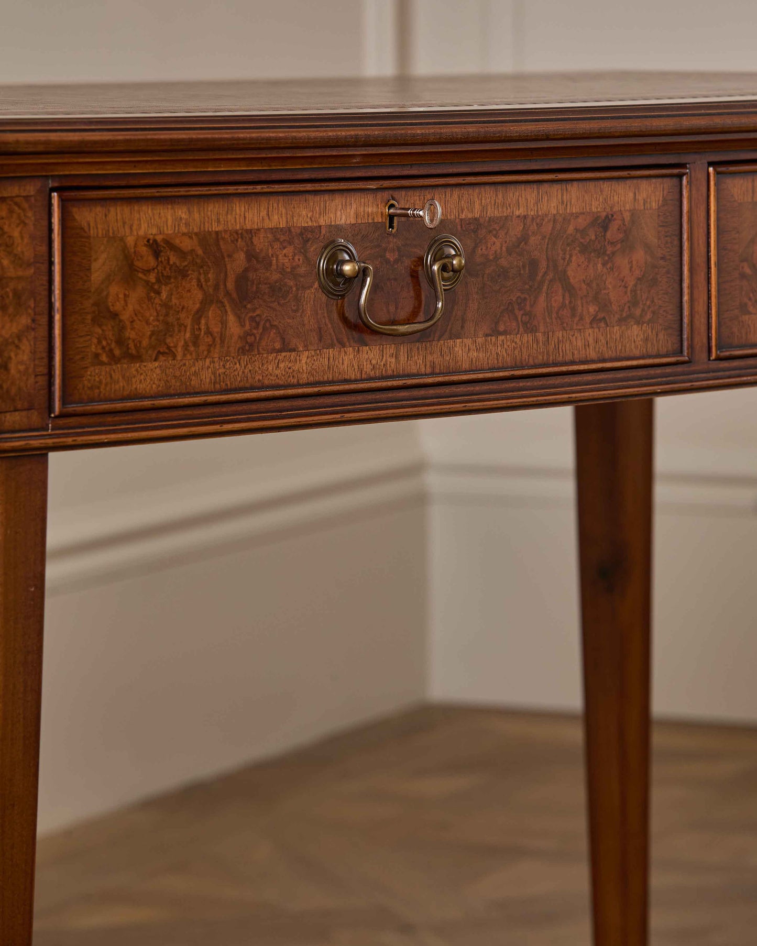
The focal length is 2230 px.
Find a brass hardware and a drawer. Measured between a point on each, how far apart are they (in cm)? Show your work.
Brass hardware: pixel (349, 270), depth: about 151.5 cm
Drawer: pixel (300, 338), depth: about 152.2 cm
Gap in the image plane: about 5.7 cm
Depth gap = 152.2 - 151.5 = 0.7 cm
Total distance = sqrt(gap in the image plane^2 + depth gap^2) = sqrt(5.7^2 + 0.7^2) = 5.7 cm
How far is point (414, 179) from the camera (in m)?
1.54
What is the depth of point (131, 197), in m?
1.45
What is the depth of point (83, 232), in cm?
144.1
